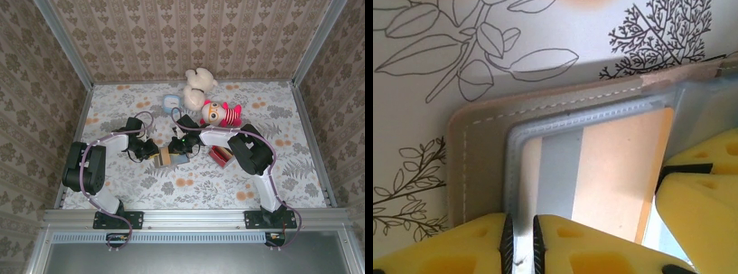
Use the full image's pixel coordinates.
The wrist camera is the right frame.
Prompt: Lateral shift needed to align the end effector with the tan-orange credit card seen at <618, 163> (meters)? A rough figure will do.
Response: Right by 0.03 meters.

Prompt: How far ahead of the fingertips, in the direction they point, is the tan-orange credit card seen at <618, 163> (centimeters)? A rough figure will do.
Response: 2 centimeters.

